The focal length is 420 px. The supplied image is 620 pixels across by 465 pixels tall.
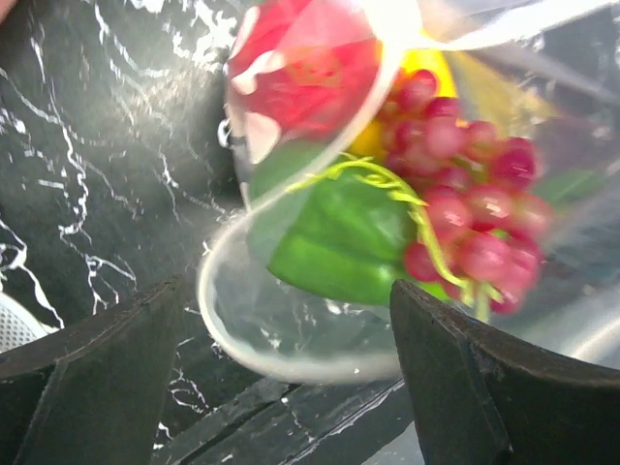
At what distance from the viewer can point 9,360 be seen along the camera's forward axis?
2.86 inches

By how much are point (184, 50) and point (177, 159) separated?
8.3 centimetres

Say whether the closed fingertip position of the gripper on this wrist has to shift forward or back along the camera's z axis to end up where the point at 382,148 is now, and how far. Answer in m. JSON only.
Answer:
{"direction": "forward", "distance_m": 0.031}

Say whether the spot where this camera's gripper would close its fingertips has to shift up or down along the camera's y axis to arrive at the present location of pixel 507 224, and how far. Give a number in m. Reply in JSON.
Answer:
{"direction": "up", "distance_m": 0.022}

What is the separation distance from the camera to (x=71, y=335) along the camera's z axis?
0.088m

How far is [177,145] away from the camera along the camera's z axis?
328 millimetres

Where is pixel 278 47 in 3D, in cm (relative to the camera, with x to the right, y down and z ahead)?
(-1.5, -8.6, 19.4)

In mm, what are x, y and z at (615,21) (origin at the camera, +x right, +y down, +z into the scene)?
(315, -218, 444)

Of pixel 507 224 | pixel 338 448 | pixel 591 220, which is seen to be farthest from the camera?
pixel 591 220

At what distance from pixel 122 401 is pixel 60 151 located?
27.0cm

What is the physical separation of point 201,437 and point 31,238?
22.7 cm

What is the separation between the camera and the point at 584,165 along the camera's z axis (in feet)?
1.525

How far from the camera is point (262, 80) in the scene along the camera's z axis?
0.198 metres

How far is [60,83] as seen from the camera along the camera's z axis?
0.294 metres

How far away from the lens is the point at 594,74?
447 millimetres

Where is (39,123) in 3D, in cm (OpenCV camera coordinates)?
(-19.7, -7.9, 29.4)

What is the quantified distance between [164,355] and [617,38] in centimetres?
54.3

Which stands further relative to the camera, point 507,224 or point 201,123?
point 201,123

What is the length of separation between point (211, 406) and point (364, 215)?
0.939 feet

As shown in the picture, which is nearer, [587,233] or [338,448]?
[338,448]

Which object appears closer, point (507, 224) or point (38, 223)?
point (507, 224)

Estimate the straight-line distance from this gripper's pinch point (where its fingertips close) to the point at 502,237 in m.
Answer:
0.083

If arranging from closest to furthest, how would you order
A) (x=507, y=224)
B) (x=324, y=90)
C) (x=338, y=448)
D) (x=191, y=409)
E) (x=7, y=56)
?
(x=507, y=224) → (x=324, y=90) → (x=7, y=56) → (x=191, y=409) → (x=338, y=448)

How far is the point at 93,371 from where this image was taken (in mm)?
80

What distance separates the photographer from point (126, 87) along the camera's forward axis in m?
0.309

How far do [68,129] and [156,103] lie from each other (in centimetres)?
6.7

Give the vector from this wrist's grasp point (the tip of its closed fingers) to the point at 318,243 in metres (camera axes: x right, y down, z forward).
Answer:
(0.012, -0.014, 0.032)
